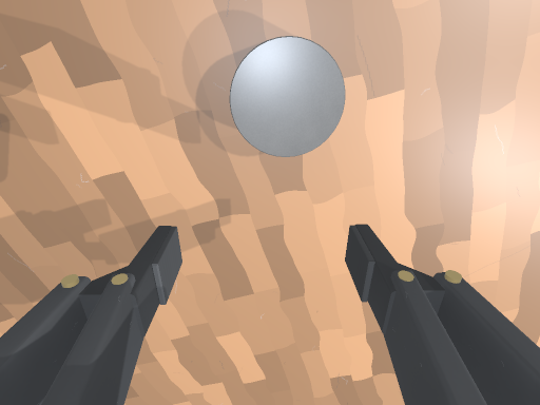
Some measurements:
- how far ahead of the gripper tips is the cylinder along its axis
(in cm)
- 4.9 centimetres.
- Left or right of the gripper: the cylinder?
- Right.
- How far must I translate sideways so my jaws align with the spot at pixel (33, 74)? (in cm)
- 12.9 centimetres to the left.
